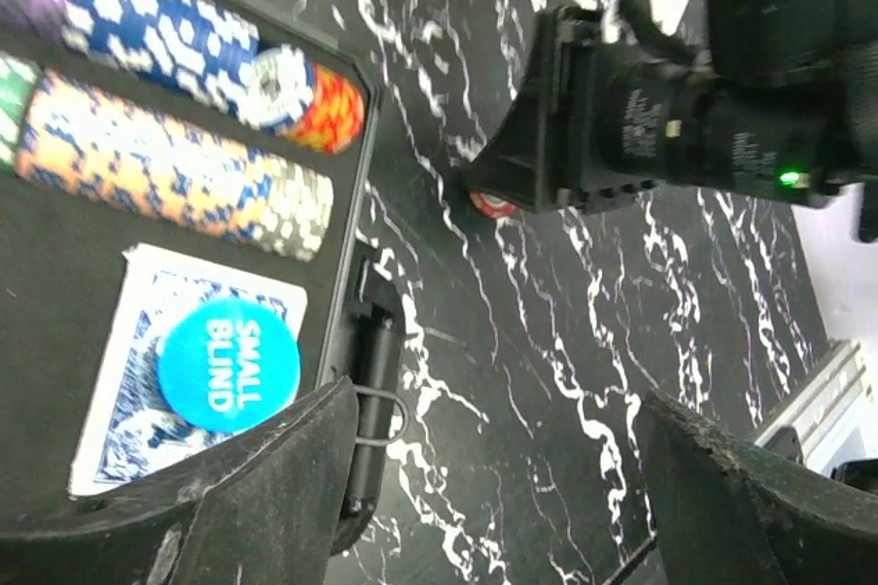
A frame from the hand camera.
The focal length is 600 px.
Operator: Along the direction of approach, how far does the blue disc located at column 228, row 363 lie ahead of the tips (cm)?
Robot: 4.5 cm
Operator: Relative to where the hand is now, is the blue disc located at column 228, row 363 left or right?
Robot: Left
